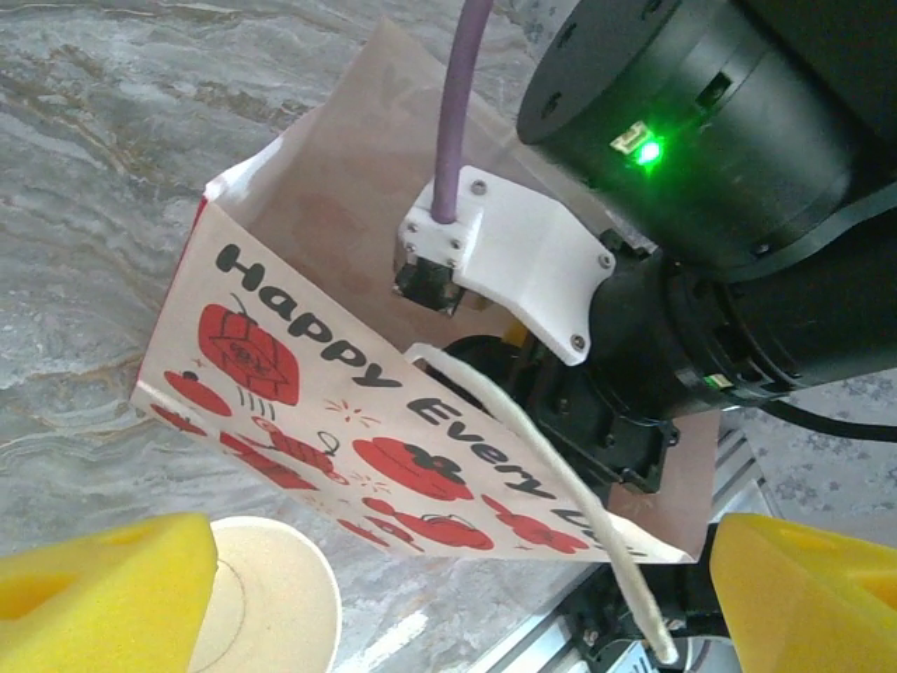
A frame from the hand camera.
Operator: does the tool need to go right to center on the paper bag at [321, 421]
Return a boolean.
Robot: false
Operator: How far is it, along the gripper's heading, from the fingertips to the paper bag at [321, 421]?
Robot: 127 mm or so.
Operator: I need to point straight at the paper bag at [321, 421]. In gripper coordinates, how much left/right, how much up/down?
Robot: It's 60 mm left and 62 mm down in the gripper's frame.
